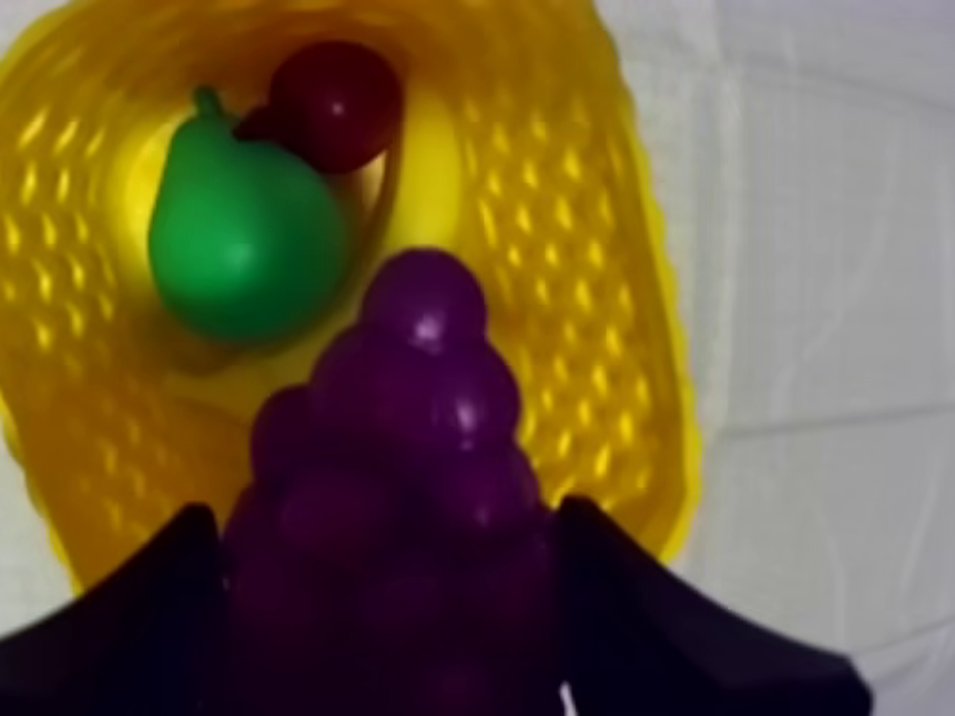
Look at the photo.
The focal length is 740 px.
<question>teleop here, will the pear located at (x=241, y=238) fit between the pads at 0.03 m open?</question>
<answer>no</answer>
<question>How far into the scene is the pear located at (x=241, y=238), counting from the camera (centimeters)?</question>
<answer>Its depth is about 21.0 cm.</answer>
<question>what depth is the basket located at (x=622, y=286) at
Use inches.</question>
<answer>Approximately 8.6 in.</answer>
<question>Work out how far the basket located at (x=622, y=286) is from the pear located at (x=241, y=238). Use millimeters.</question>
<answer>115 mm</answer>
